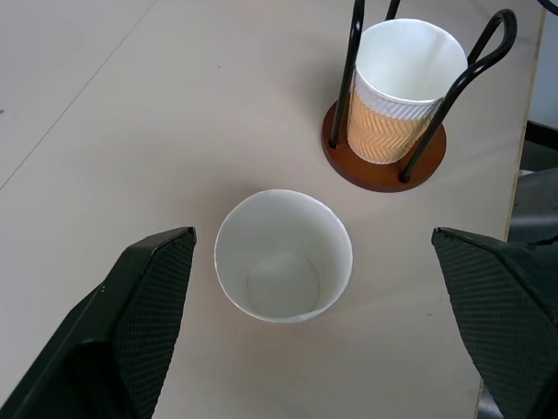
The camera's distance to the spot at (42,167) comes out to 30.7 centimetres.
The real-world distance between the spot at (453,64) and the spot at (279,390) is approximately 24.5 centimetres.
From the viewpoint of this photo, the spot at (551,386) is 6.1 centimetres away.
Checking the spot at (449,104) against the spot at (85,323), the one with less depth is the spot at (85,323).
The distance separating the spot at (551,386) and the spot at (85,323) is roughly 8.0 centimetres.
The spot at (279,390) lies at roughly 23.6 centimetres from the camera.
